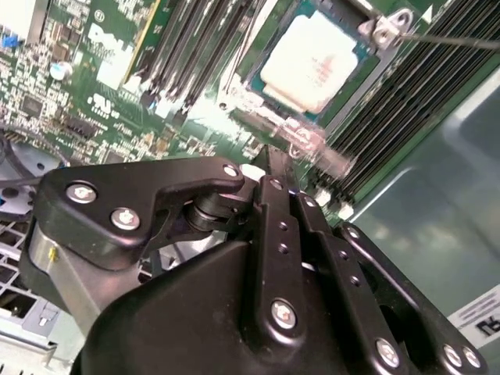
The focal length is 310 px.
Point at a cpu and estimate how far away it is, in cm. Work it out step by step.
Pixel: (316, 58)
Edge pixels: (286, 98), (336, 27)
Span in the image = √((336 - 286)² + (98 - 27)²) = 87 px
True span ≈ 4.5 cm
Depth = focal length × true span / span in the image = 310 × 4.5 / 87 = 16.0 cm
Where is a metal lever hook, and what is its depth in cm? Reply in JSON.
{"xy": [383, 30], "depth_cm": 16.4}
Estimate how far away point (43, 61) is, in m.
0.18
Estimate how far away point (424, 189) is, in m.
0.18
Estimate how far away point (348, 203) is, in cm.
21.3
